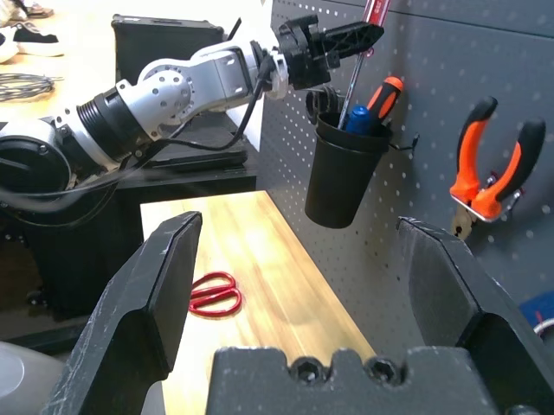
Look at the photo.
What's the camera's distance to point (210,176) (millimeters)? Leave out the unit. 1050
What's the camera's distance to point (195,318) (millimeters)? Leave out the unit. 509
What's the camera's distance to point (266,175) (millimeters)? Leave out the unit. 817
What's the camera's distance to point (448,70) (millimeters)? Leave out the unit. 325
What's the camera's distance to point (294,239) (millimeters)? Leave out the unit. 694
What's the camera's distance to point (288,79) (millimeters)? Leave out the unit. 330
